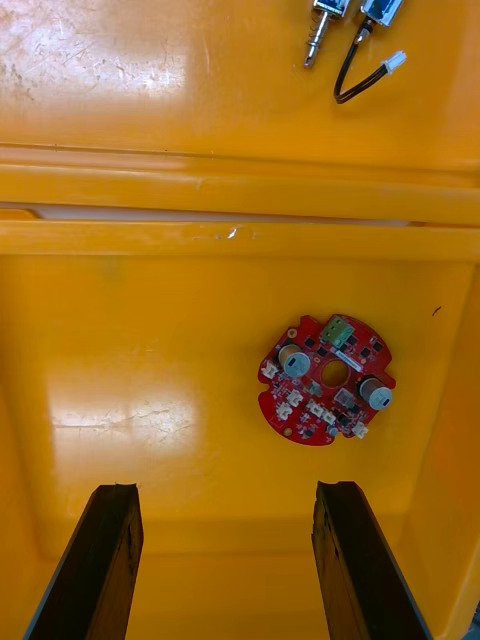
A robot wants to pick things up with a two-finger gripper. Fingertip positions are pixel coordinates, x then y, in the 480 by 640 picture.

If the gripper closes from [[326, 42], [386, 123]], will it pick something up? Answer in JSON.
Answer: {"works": true}

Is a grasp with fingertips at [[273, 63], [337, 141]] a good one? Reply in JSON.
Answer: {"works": false, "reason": "misses"}

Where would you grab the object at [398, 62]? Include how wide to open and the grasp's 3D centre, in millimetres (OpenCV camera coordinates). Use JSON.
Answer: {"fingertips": [[339, 60], [372, 108]], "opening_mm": 27, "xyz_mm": [60, -108, 187]}

